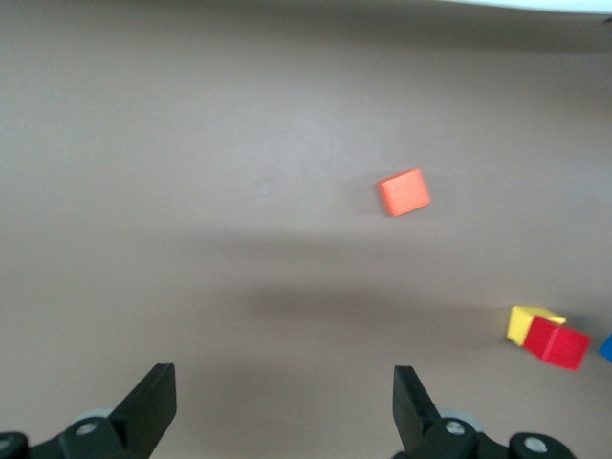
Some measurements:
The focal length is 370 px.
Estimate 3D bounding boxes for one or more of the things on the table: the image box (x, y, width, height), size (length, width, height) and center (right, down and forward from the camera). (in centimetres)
red cube: [524, 317, 67, 54], [5.1, 4.5, 10.9], [33.0, 14.5, 51.4] cm

